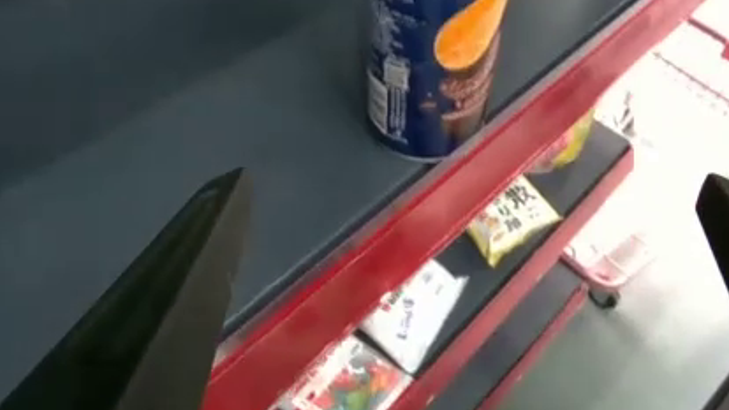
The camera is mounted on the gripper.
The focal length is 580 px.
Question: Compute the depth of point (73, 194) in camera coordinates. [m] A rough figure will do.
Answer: 0.31

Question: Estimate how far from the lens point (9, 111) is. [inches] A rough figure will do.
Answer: 14

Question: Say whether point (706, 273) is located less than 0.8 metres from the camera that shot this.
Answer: no

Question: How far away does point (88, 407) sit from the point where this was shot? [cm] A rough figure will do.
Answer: 7

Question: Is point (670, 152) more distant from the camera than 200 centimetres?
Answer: no

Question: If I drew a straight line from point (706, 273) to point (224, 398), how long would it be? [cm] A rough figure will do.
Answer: 141

